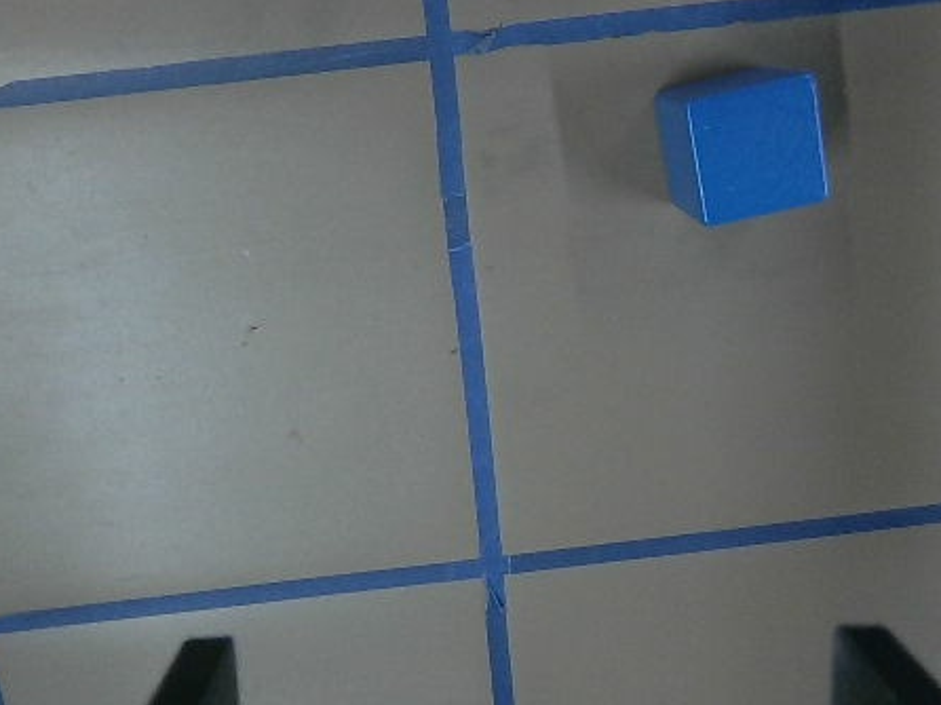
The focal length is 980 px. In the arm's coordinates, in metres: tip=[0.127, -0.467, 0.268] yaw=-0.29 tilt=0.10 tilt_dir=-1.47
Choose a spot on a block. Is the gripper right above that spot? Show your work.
Block: at (743, 153)
Where the gripper would land: (459, 305)
Error right in the picture ≈ 0.106 m
Error up in the picture ≈ 0.066 m
Picture right, in the arm's axes = (cos(yaw), sin(yaw)) = (cos(-0.29), sin(-0.29)) = (0.958, -0.286)
Picture up, in the arm's axes = (-sin(yaw), cos(yaw)) = (0.286, 0.958)
Move = error right × picture right + error up × picture up = 0.106 × (0.958, -0.286) + 0.066 × (0.286, 0.958) = (0.120, 0.033) m
Goal = tip + move = (0.127, -0.467) + (0.120, 0.033) = (0.247, -0.434) m
Length of the move = √(0.120² + 0.033²) = 0.124 m
Lined up (within 0.02 m)? 0.124 ≥ 0.02, so no
